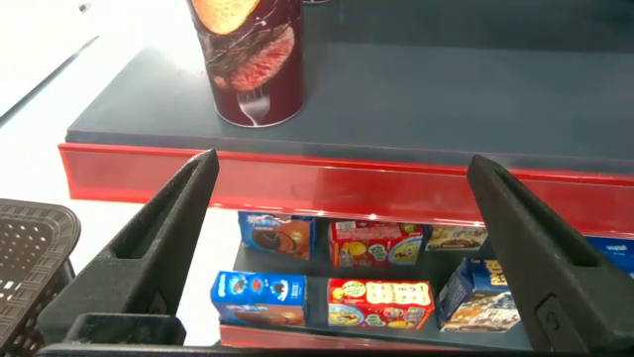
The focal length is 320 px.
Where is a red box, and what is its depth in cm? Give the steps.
Location: (369, 302)
Edges: (328, 302), (432, 305)
Size in the image = sqrt((432 - 328)**2 + (305 - 302)**2) = 104 px
Physical size ~ 15.6 cm
Depth = focal length * physical size / size in the image = 320 * 15.6 / 104 = 48.0 cm
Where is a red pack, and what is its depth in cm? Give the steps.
Location: (370, 243)
Edges: (330, 243), (423, 243)
Size in the image = 423 - 330 = 93 px
Physical size ~ 16.2 cm
Depth = focal length * physical size / size in the image = 320 * 16.2 / 93 = 55.7 cm
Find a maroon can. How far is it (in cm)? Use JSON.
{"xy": [250, 29], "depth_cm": 17.9}
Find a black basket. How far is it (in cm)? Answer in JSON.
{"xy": [38, 224], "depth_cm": 25.2}
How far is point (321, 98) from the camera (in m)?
0.246
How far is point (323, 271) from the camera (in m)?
0.602
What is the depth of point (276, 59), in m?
0.196
